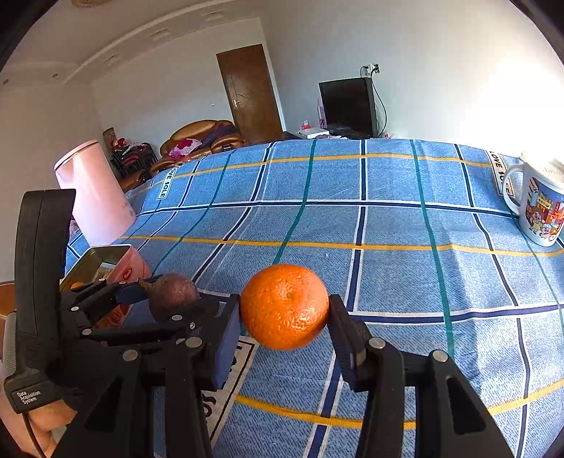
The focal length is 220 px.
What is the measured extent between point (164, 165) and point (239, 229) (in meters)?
3.415

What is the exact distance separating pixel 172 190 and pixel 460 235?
1.583 feet

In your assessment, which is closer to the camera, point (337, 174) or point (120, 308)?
point (120, 308)

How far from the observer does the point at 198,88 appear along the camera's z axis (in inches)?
129.75

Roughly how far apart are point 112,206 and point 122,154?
12.800 feet

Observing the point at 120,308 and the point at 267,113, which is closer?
the point at 120,308

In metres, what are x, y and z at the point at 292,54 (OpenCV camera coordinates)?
(0.142, -2.432, 2.377)

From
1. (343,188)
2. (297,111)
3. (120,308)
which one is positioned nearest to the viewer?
(120,308)

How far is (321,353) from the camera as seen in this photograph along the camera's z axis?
131 mm

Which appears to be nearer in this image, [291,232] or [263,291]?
[263,291]

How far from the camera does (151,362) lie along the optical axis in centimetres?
6.1

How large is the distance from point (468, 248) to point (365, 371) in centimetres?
19.4

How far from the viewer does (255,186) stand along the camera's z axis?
335mm

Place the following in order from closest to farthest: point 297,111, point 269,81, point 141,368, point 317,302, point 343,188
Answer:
point 141,368, point 317,302, point 343,188, point 297,111, point 269,81

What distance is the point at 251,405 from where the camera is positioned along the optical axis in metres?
0.108

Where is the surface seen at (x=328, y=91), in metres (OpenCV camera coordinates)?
(0.398, -1.212, 1.653)

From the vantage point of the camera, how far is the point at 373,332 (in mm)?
133

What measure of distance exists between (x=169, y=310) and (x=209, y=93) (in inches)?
171.86

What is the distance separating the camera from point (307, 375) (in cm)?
12.1

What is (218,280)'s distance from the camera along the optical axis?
212mm

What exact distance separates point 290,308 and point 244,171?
300 mm

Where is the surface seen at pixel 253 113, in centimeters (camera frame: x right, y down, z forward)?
(-54.9, -225.9, 389.1)

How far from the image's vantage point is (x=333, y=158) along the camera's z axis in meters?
0.309
